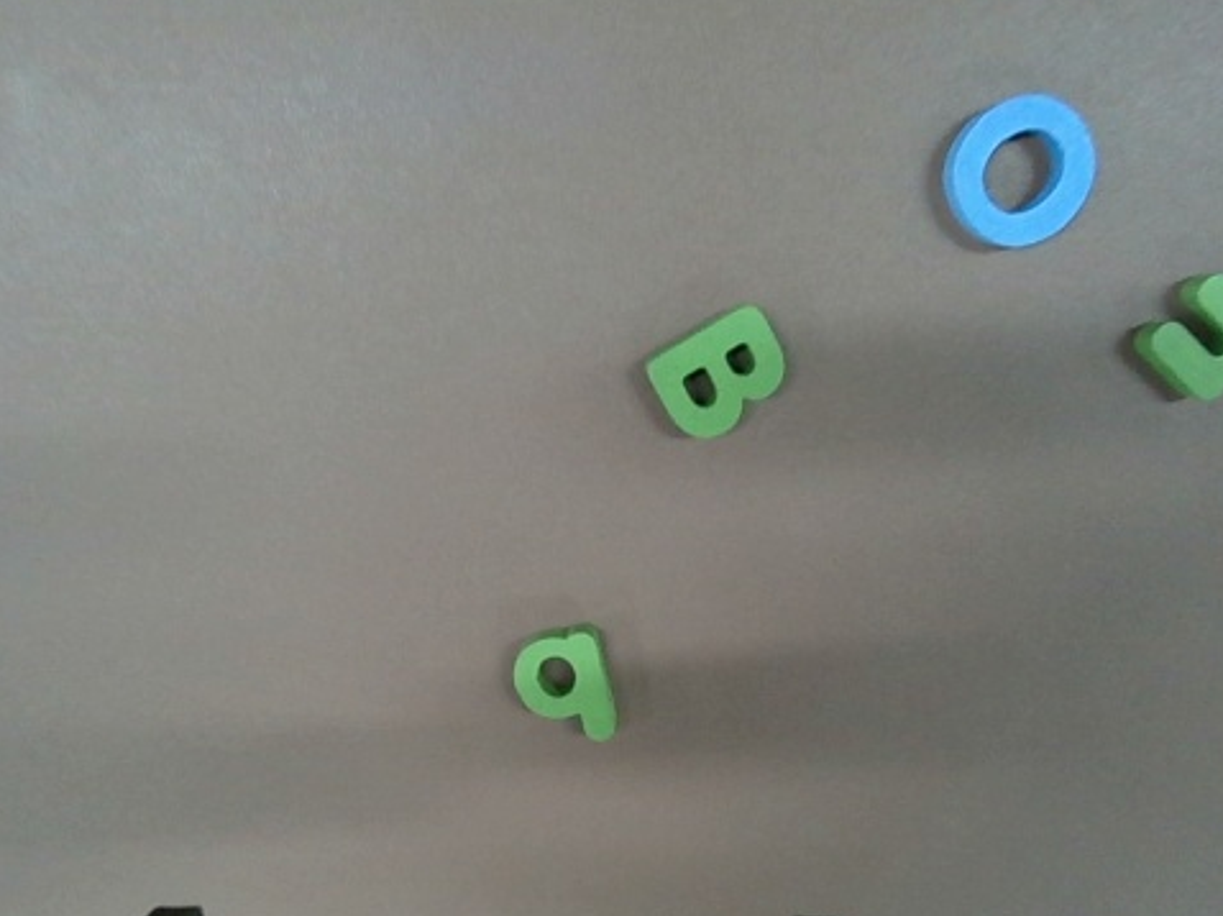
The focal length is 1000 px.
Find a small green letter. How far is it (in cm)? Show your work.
Position in the image: (579, 694)
Endpoints: (520, 697), (608, 680)
Apparent span = √((608 - 520)² + (697 - 680)²) = 90 px
Actual span ≈ 2.5 cm
Distance = focal length × actual span / apparent span = 1000 × 2.5 / 90 = 27.8 cm
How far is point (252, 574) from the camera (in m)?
0.271
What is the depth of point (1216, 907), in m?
0.296
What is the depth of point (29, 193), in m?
0.243
